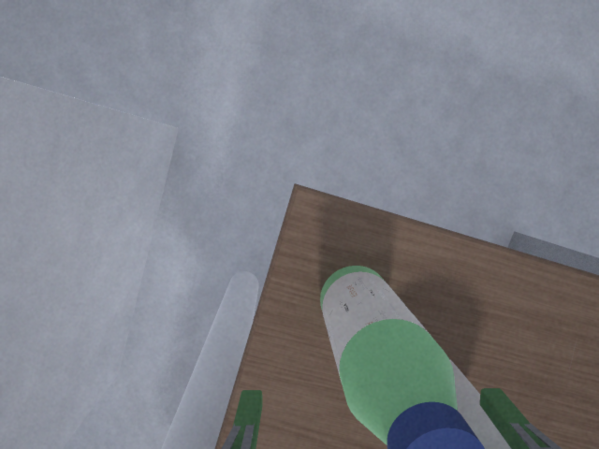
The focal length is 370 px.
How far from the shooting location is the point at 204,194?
1.092m

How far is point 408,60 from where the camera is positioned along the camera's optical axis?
1054 millimetres

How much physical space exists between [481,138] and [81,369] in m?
1.218

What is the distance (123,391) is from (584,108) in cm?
166.3

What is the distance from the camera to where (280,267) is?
0.855 ft

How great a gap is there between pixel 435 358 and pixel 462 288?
13.2 centimetres

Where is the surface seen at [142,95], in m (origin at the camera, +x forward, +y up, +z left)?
(1.035, 0.358, 0.437)

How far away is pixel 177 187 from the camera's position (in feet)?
3.558

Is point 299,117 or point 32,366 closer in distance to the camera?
point 32,366

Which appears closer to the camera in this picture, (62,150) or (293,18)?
(62,150)

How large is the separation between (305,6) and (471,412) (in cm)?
107.2

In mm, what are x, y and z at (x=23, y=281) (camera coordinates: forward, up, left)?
(528, -80, 392)

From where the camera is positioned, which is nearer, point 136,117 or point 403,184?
point 136,117

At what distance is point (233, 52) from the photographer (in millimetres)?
1027

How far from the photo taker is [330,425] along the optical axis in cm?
28.5

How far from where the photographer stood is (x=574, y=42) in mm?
1068

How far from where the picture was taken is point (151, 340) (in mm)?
1164
